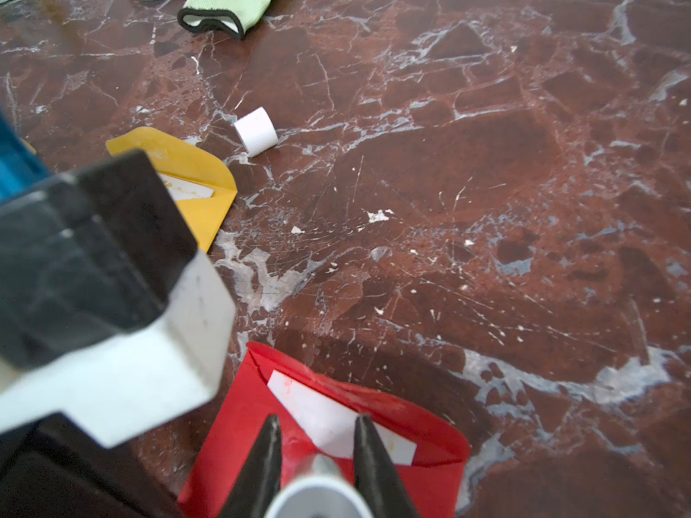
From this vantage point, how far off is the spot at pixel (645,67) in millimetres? 215
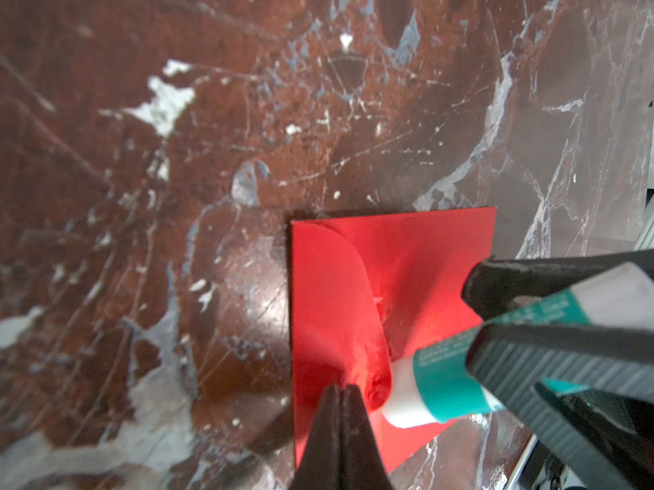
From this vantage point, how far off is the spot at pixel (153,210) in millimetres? 63
